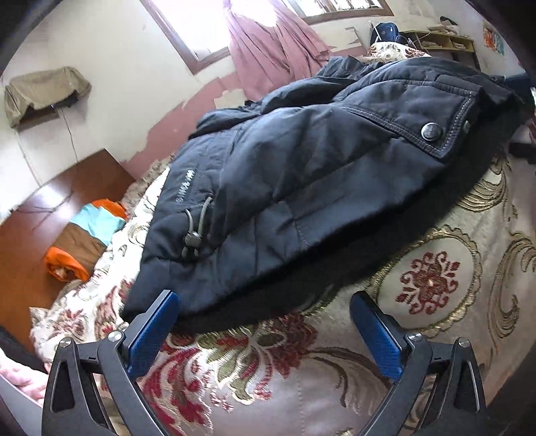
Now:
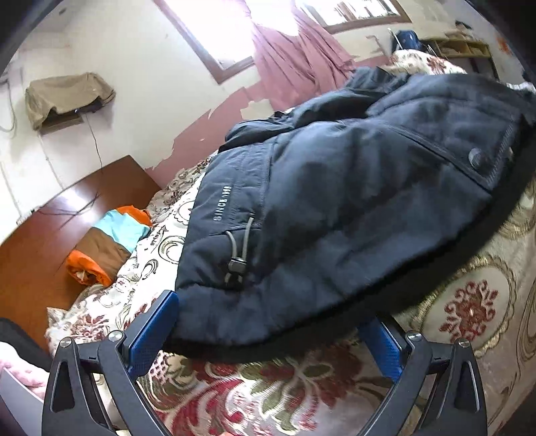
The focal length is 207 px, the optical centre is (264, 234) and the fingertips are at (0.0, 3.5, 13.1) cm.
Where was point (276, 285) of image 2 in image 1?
[224, 254]
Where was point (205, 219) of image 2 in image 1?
[168, 201]
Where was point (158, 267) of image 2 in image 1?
[127, 250]
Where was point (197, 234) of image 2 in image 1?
[160, 215]
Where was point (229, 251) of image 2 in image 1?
[186, 227]
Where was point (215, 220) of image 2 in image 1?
[177, 202]
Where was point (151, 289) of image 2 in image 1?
[120, 271]
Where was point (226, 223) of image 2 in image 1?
[187, 203]
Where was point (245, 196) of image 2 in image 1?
[206, 179]
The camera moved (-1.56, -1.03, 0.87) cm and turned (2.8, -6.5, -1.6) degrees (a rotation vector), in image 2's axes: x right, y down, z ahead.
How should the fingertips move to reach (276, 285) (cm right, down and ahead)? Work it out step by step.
Same point in image 1: (224, 254)
Lens distortion: small
With the camera's turn undone = (224, 254) rotated by (-2.8, 6.5, 1.6) degrees = (247, 263)
Shift in x = 247 - 276 = -29 px
Pixels from centre = 247 - 264 = -17 px
Depth = (focal length × move right - pixels from centre × move ahead) / shift = (207 × (-1.56) - (-17) × 0.87) / (-29) = (-322.92 - (-14.79)) / (-29) = -308.13 / (-29) = 10.6 cm
Right of the camera = (x - centre x) × depth / focal length = (276 - 264) × 10.6 / 207 = 0.6 cm
Down from the camera = (y - centre y) × depth / focal length = (285 - 234) × 10.6 / 207 = 2.6 cm
From the fingertips = (right, down, depth) - fingertips = (0.6, 2.6, 10.6) - (0.0, 3.5, 13.1) = (0.6, -0.9, -2.5) cm
Between the fingers? maybe
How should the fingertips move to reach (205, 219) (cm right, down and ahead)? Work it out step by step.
Same point in image 1: (168, 201)
Lens distortion: small
With the camera's turn undone = (168, 201) rotated by (-2.8, 6.5, 1.6) degrees = (197, 210)
Shift in y = 210 - 219 = -9 px, too small to triangulate
Depth by eye ≈ 18.0 cm
Right of the camera ≈ -5.3 cm
Down from the camera ≈ -1.3 cm
From the fingertips = (right, down, depth) - fingertips = (-5.3, -1.3, 18.0) - (0.0, 3.5, 13.1) = (-5.3, -4.8, 4.9) cm
Between the fingers? no
